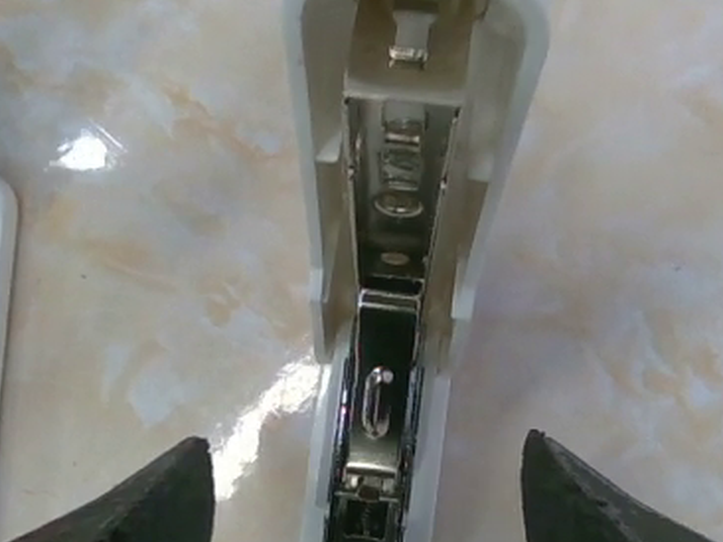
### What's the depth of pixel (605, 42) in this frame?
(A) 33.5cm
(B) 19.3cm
(B) 19.3cm

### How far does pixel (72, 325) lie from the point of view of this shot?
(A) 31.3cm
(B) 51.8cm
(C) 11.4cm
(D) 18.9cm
(D) 18.9cm

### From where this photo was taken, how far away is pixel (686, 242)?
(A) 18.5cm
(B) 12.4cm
(A) 18.5cm

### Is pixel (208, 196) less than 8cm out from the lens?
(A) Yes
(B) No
(B) No

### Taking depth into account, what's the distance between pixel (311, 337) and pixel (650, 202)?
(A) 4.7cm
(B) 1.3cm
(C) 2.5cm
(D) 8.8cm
(D) 8.8cm

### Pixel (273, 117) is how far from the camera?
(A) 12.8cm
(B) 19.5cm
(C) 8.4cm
(B) 19.5cm

